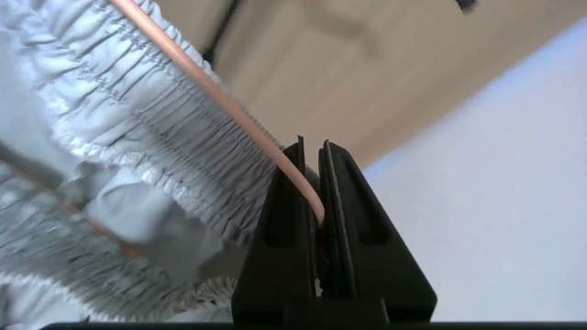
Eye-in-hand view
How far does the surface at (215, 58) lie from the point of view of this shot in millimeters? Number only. 805
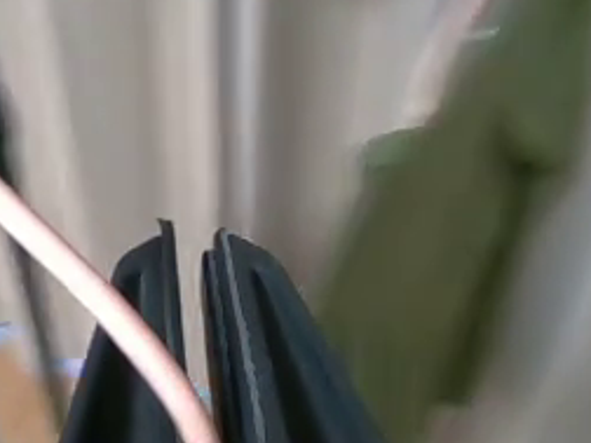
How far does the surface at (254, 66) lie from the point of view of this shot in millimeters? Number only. 709
